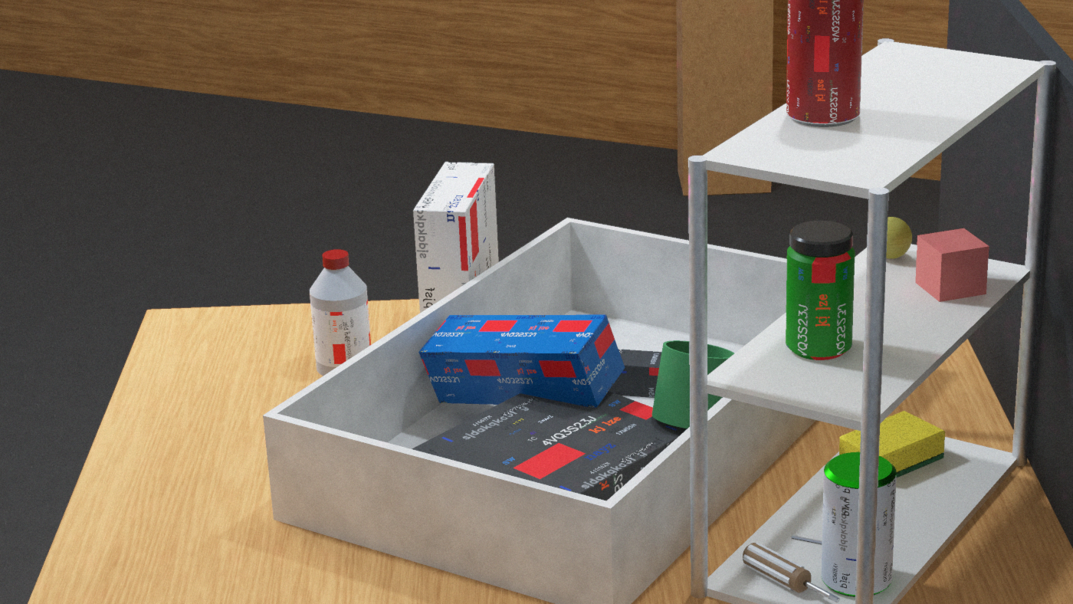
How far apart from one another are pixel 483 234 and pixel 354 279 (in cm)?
16.4

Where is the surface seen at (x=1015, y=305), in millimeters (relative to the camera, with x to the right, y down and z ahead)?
(513, 4, 2134)

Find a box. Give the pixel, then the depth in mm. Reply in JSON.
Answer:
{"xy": [523, 359], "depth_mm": 2114}

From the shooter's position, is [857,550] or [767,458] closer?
[857,550]

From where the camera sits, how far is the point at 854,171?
1668mm

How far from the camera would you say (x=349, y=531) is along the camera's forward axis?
199.1 centimetres

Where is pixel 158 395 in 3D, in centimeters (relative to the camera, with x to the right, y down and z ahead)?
(-44.0, 10.9, 231.8)

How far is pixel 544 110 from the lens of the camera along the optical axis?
18.671ft

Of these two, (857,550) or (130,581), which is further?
(130,581)

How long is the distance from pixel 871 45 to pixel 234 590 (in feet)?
11.814

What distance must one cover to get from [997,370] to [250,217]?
323.8 centimetres

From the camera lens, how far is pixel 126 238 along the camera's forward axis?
508.9 cm

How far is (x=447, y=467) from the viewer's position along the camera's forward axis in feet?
6.196

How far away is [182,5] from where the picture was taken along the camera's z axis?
6095mm

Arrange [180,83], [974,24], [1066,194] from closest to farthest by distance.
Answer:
[1066,194], [974,24], [180,83]

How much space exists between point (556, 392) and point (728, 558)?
29.6 centimetres

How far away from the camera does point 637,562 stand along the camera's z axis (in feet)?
6.136

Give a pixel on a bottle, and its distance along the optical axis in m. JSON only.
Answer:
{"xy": [338, 313], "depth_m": 2.307}

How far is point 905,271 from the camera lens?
2.010m
